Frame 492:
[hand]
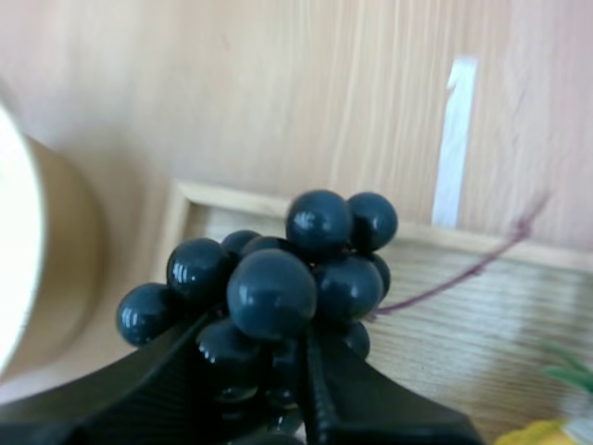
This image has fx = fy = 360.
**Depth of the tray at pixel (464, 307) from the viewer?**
Approx. 164 mm

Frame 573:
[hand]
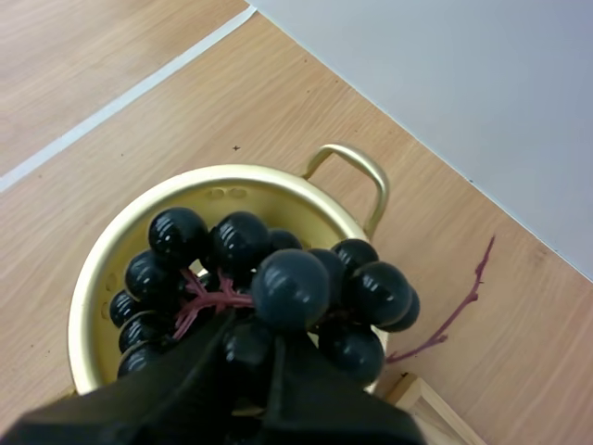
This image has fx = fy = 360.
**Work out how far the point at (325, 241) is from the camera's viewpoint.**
Approx. 214 mm

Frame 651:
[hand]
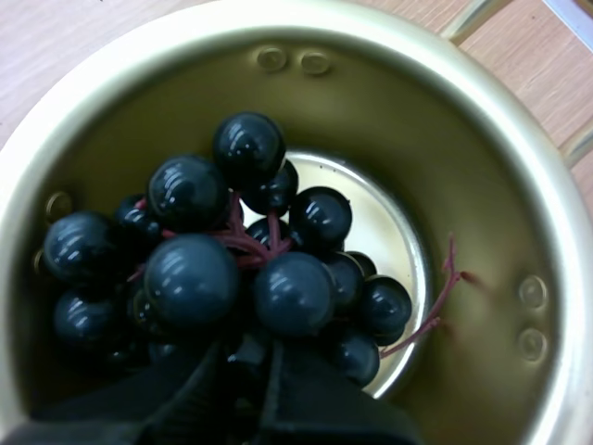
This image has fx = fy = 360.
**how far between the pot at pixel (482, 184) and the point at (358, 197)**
Approx. 58 mm

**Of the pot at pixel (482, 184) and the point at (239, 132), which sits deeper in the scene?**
The pot at pixel (482, 184)

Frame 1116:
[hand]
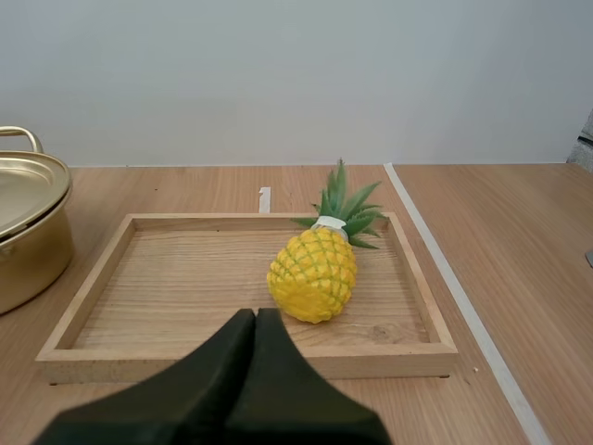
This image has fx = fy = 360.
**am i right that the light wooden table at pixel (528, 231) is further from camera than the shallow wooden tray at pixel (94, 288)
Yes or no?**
Yes

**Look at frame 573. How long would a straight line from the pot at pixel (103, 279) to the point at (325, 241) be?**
Approx. 126 mm

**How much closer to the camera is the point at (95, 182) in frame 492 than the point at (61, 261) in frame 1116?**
101 mm

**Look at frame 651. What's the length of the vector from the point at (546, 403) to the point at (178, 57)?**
Approx. 138 mm

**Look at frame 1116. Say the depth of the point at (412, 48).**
Approx. 406 mm

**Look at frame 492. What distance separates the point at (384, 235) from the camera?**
Approx. 109 mm

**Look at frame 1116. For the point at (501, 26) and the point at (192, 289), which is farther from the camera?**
The point at (501, 26)

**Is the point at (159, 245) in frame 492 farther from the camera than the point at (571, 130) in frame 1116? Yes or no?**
No

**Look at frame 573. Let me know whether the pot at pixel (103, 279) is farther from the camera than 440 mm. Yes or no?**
No

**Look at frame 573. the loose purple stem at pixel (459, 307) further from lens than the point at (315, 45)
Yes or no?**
No

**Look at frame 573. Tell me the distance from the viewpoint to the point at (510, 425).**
Approx. 235 mm

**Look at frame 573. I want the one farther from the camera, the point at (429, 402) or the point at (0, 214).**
The point at (0, 214)

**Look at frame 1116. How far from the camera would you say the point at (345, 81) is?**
Approx. 423 mm

